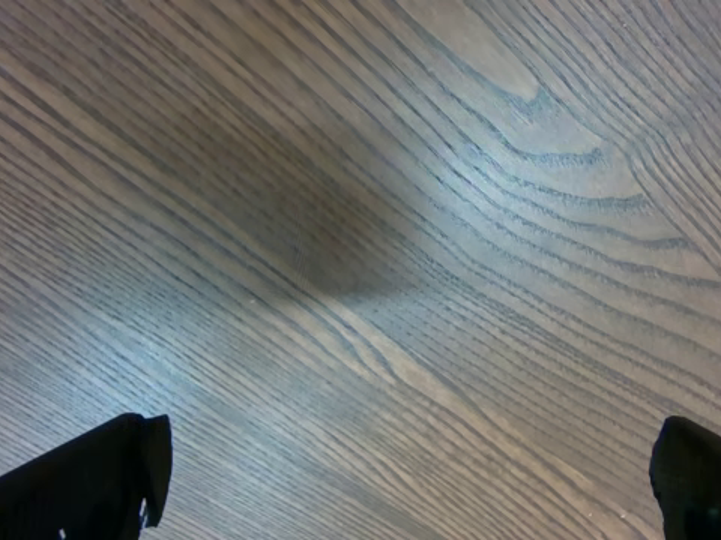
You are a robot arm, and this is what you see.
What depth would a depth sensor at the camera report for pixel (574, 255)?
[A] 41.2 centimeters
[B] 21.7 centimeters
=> [B] 21.7 centimeters
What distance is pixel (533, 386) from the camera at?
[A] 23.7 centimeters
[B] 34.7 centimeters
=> [A] 23.7 centimeters
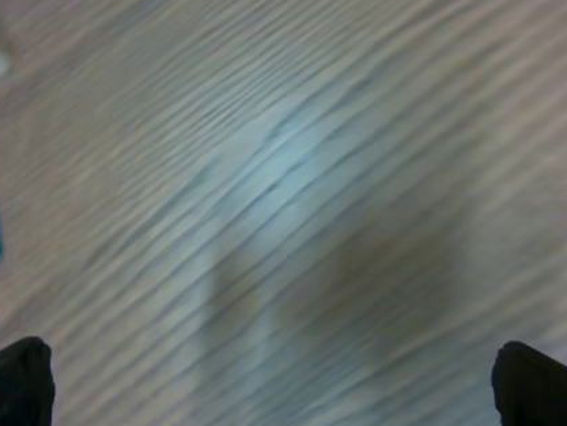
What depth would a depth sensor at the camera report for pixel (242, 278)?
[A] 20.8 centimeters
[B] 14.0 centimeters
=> [A] 20.8 centimeters
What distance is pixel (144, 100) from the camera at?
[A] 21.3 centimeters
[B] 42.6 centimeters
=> [A] 21.3 centimeters
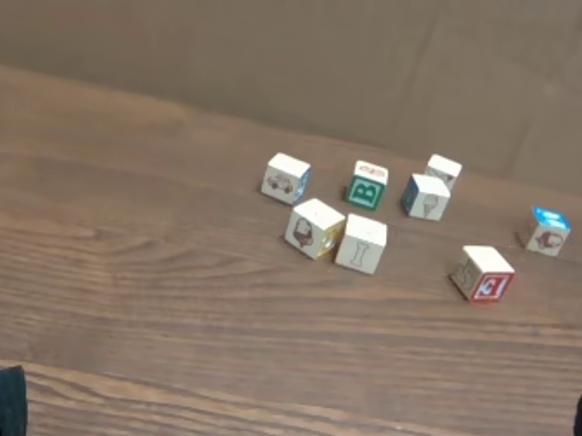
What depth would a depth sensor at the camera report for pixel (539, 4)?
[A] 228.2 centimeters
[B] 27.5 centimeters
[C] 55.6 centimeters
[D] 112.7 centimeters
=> [C] 55.6 centimeters
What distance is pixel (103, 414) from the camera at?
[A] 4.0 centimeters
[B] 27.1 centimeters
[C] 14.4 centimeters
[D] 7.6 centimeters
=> [B] 27.1 centimeters
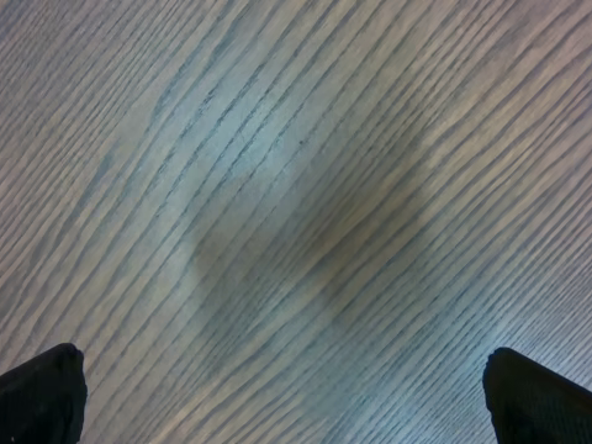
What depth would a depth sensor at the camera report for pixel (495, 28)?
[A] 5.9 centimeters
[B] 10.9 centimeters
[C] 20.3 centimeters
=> [C] 20.3 centimeters
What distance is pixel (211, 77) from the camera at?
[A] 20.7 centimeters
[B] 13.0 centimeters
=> [A] 20.7 centimeters
